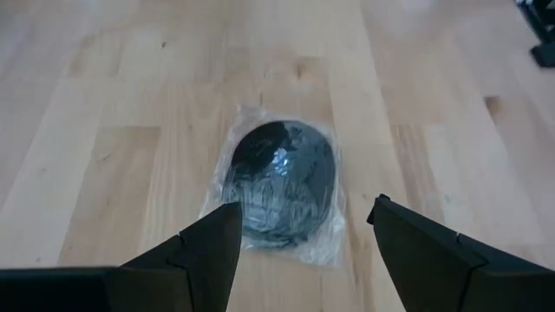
Looking through the camera, the spot at (248, 115) is about 235 mm away.
The camera depth at the spot at (366, 177) is 213 mm.
A straight line from the spot at (366, 177) to the spot at (73, 31) would be 307 mm long.
The z-distance from the camera to the spot at (168, 248) is 67 mm.
The distance between the lens and the spot at (89, 74) is 248 mm.
Looking through the camera, the spot at (535, 200) is about 211 mm away.
The distance of the spot at (168, 248) from the spot at (535, 200) is about 264 mm.
